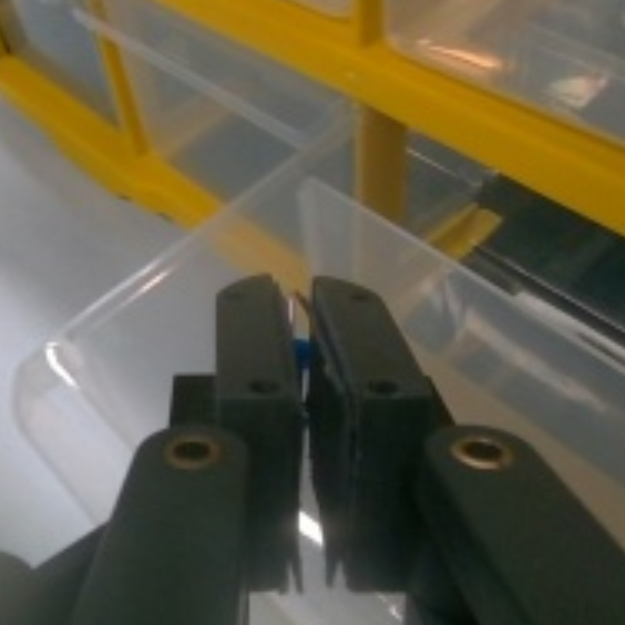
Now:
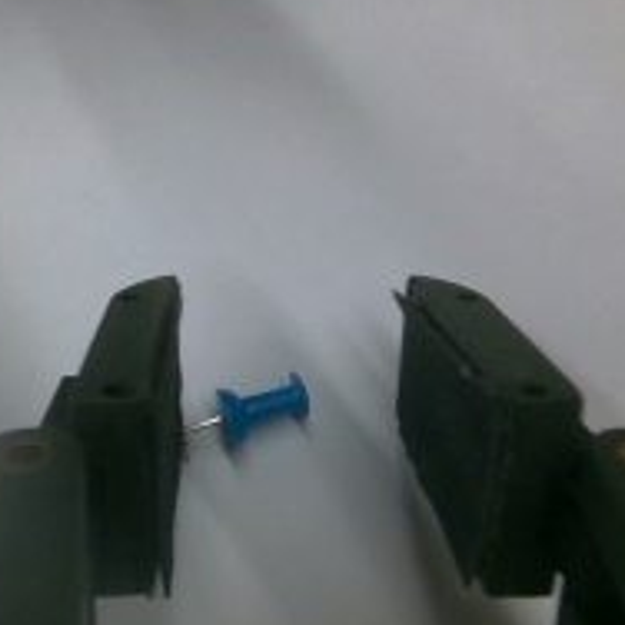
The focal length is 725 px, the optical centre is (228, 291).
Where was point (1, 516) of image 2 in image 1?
on the gripper
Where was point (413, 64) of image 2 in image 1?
out of view
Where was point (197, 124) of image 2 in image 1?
out of view
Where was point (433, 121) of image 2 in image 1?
out of view
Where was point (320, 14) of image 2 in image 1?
out of view
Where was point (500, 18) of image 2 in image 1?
out of view
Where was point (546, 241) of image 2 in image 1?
out of view
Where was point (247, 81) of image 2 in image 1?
out of view
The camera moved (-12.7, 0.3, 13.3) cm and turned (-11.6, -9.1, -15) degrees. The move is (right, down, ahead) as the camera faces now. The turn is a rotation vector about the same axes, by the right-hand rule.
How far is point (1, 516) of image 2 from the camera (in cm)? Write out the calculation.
In image 1: it moves with the camera, so can't triangulate
Depth by eye ≈ 5.9 cm
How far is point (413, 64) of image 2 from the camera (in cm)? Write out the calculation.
In image 1: out of view, so can't triangulate
Depth by eye ≈ 14.6 cm
